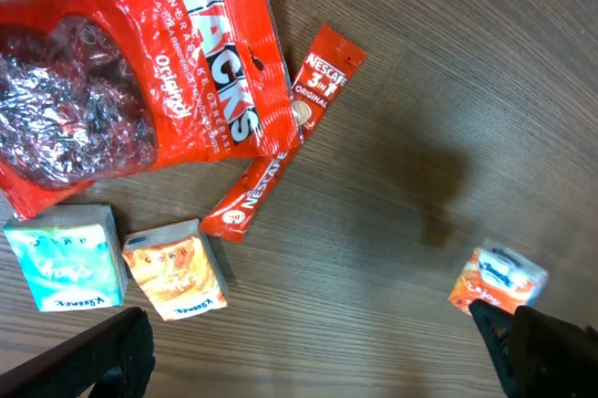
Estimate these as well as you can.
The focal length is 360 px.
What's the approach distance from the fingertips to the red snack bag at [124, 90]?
10.0 cm from the fingertips.
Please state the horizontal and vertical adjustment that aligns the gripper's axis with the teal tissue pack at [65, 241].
Shift 15.8 cm left and 4.4 cm down.
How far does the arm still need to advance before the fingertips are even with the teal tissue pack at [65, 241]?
10.8 cm from the fingertips.
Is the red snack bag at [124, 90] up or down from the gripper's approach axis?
Move the gripper up.
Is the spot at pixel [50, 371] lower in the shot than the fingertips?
Yes.
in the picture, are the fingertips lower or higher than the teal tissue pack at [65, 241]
In the picture, the fingertips appear lower than the teal tissue pack at [65, 241].
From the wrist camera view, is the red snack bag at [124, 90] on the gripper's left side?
yes
